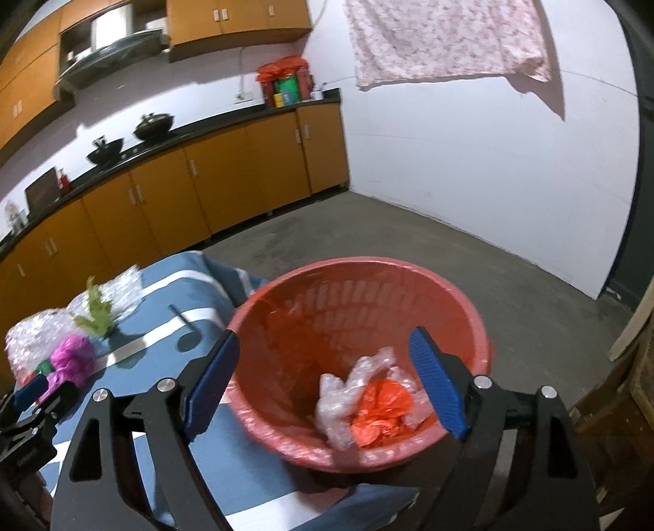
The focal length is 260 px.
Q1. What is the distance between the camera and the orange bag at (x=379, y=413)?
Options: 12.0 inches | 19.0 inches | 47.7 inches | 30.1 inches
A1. 12.0 inches

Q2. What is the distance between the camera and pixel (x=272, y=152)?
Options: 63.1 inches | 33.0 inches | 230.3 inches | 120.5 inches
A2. 63.1 inches

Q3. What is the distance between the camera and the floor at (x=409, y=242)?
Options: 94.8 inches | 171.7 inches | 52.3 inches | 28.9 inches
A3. 52.3 inches

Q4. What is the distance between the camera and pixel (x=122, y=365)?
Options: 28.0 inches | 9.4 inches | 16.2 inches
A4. 9.4 inches

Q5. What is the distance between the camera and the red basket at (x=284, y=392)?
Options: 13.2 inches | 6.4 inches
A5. 13.2 inches

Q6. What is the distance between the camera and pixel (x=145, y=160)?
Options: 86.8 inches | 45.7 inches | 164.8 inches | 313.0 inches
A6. 45.7 inches

